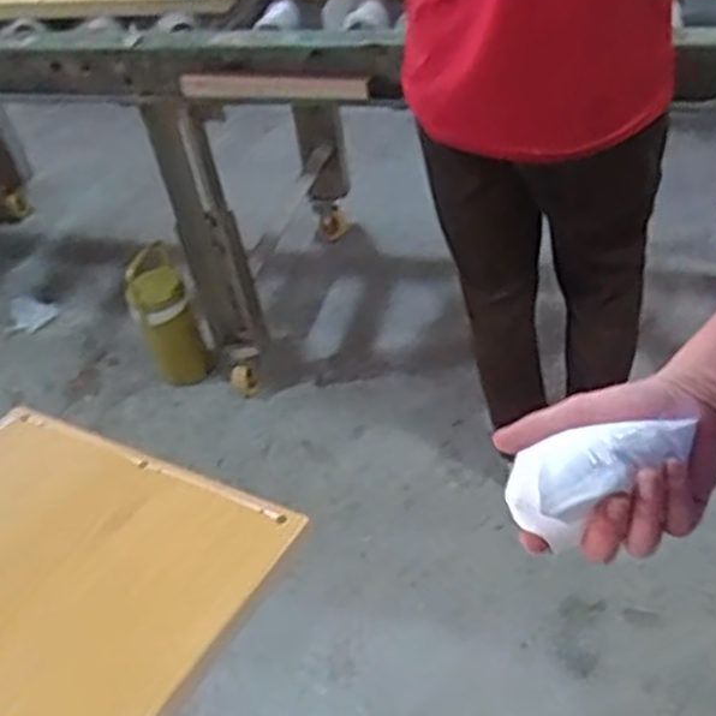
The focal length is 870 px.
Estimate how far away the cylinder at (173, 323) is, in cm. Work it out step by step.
Edges: (140, 250), (190, 386)
Physical size ~ 31.3 cm
Apparent size = sqrt((190 - 140)**2 + (386 - 250)**2) = 145 px
Depth = focal length * physical size / apparent size = 870 * 31.3 / 145 = 187.8 cm
